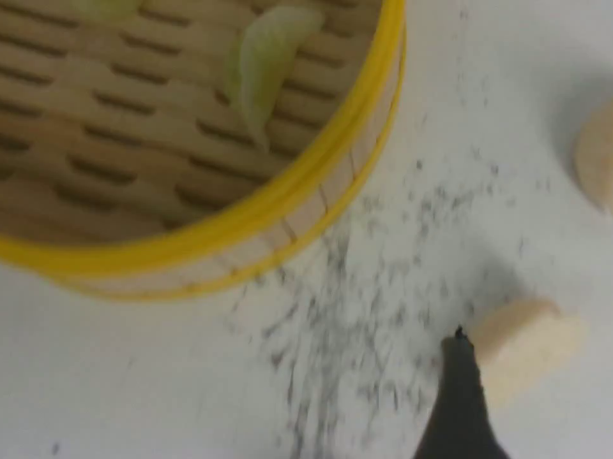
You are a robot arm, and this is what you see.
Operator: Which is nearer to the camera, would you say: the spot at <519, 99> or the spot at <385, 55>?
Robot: That's the spot at <385, 55>.
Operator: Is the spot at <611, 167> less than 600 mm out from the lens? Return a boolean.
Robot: true
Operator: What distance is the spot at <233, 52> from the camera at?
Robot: 261 mm, roughly.
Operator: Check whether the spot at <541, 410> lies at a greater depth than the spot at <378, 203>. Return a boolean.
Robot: false
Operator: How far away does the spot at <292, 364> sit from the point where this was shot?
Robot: About 252 mm from the camera.
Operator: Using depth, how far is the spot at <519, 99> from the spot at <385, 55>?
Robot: I'd say 93 mm.
